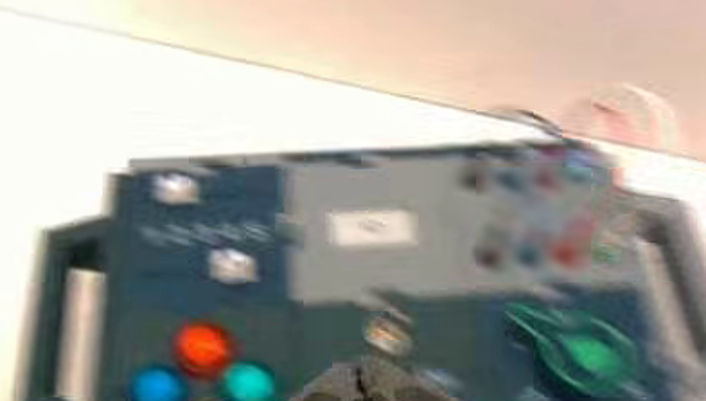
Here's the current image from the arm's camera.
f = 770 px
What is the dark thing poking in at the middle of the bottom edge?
It looks like the tip of the robot's gripper.
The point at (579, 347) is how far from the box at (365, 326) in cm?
11.2 centimeters
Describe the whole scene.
A blurry view shows a dark and grey panel with handles on its sides, resting on a white surface with a pinkish area beyond it. The panel carries colourful round parts, a small pale rectangle and rows of coloured spots. Part of a dark gripper shows at the bottom edge.
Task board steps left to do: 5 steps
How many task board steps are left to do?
There are 5 steps left to do.
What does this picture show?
It shows a motion-blurred view of a piece of equipment with a panel of colourful parts on a white surface.
